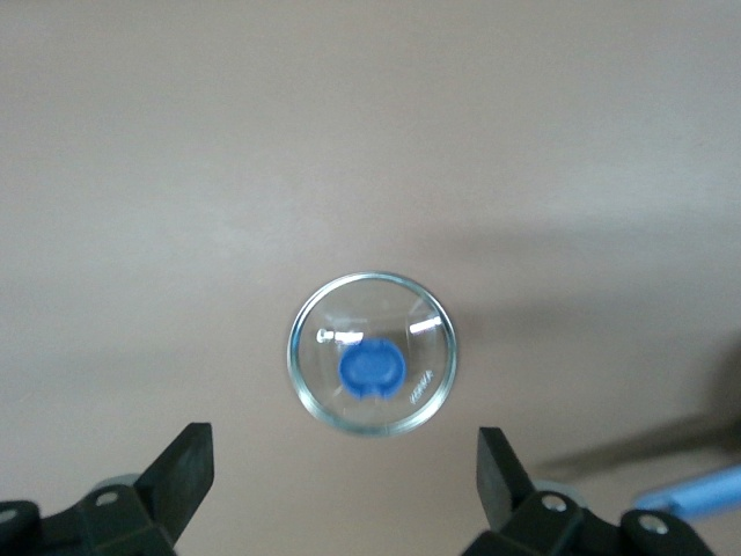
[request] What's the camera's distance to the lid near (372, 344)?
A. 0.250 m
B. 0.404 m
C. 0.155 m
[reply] B
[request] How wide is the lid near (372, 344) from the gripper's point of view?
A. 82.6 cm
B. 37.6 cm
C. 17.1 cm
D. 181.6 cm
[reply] C
